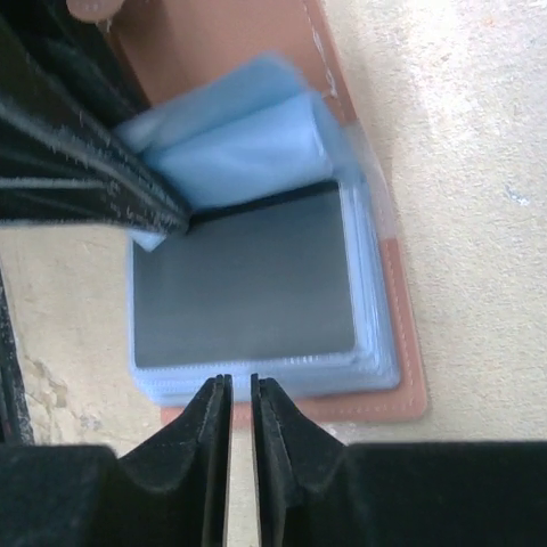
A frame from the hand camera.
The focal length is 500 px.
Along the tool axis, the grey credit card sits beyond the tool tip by 31 millimeters.
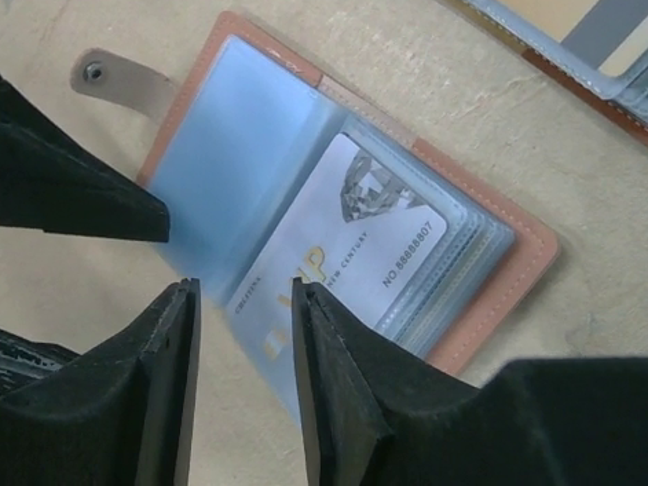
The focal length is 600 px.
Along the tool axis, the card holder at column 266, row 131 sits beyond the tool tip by 87 millimeters.
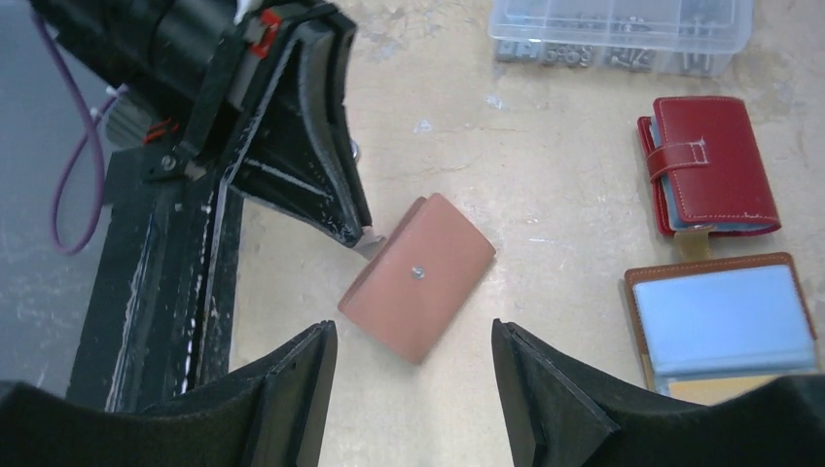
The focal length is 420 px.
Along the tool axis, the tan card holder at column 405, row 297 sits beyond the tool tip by 87 millimeters.
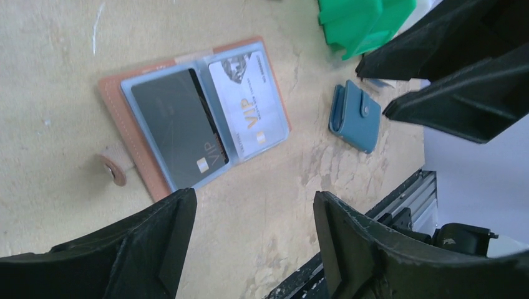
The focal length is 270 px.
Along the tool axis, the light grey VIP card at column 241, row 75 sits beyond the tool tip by 126 millimeters.
